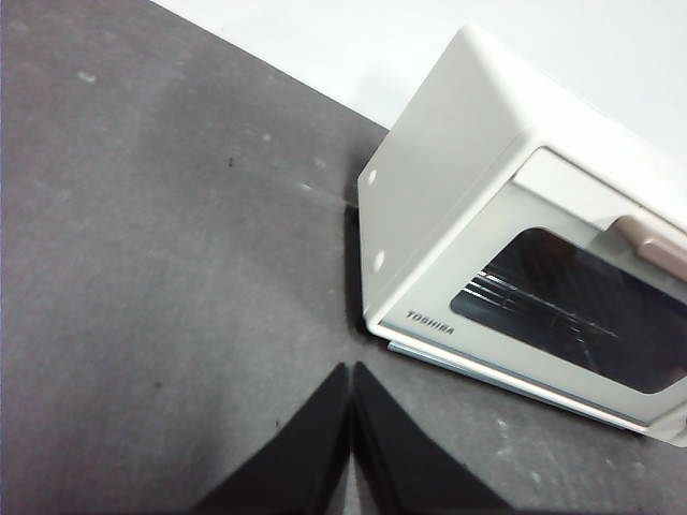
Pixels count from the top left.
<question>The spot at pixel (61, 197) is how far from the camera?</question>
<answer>I'd estimate 0.335 m.</answer>
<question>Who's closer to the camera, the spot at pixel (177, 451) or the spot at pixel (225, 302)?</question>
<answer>Closer: the spot at pixel (177, 451)</answer>
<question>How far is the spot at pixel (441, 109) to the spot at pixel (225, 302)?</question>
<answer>roughly 0.219 m</answer>
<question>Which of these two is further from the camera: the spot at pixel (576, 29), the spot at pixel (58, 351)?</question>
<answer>Probably the spot at pixel (576, 29).</answer>
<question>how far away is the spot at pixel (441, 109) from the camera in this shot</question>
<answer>That's 0.380 m.</answer>
